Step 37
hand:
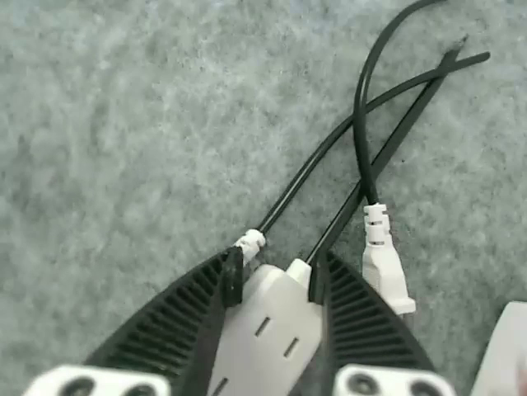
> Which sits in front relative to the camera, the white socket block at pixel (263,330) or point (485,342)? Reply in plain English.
Between the white socket block at pixel (263,330) and point (485,342), the lens is nearest to the white socket block at pixel (263,330).
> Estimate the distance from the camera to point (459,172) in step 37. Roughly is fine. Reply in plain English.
The camera is separated from point (459,172) in step 37 by 16 centimetres.
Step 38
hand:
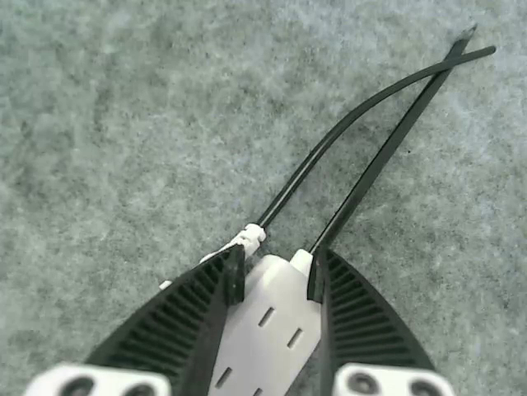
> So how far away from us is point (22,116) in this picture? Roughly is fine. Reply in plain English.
The image puts point (22,116) at a depth of 12 centimetres.
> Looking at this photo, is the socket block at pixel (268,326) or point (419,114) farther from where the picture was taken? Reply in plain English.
Comparing how far the socket block at pixel (268,326) and point (419,114) are from the camera, the farther is point (419,114).
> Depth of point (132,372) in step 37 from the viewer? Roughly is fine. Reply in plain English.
Judging by eye, point (132,372) in step 37 is 7 centimetres from the camera.
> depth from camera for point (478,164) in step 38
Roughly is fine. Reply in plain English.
Point (478,164) in step 38 is at a depth of 16 centimetres.
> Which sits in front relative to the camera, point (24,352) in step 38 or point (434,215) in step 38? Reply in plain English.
Out of point (24,352) in step 38 and point (434,215) in step 38, closest to the camera is point (24,352) in step 38.
